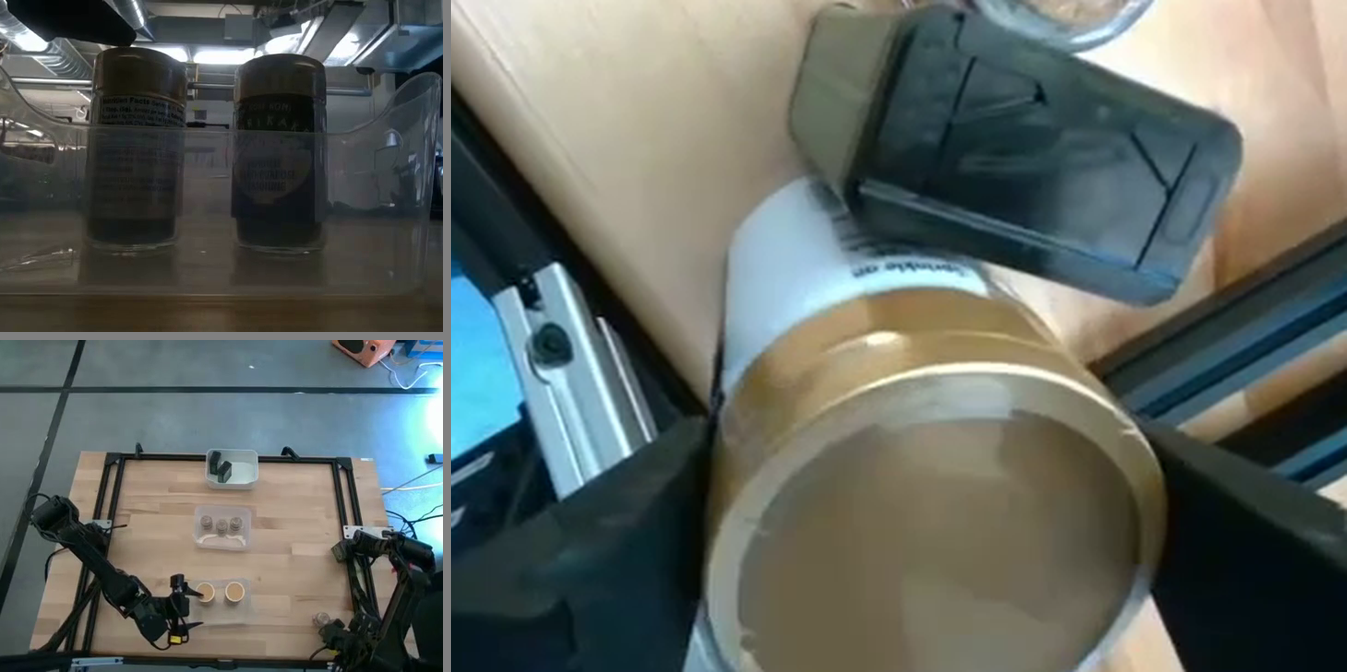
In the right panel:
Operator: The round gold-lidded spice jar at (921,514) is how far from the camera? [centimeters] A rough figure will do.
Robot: 8 cm
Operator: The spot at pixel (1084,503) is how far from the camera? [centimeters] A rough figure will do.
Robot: 9 cm
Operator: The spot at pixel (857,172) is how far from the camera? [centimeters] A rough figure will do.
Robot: 10 cm
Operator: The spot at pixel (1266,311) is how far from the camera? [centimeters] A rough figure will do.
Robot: 20 cm
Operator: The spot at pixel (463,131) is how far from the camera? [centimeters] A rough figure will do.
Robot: 15 cm
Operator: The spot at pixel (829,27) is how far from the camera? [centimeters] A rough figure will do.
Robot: 14 cm
